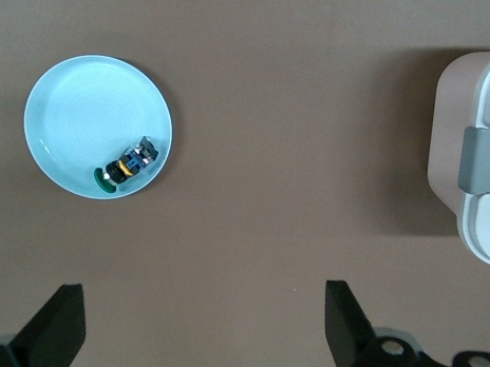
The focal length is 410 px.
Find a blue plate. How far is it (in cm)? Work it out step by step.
Pixel: (93, 105)
Edges: (45, 74), (151, 179)
Apparent size = sqrt((151 - 45)^2 + (179 - 74)^2) = 149 px
True size: about 18.4 cm
Distance = focal length * true size / apparent size = 410 * 18.4 / 149 = 50.6 cm
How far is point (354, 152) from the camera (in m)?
0.54
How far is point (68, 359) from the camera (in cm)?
13.6
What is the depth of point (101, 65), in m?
0.51
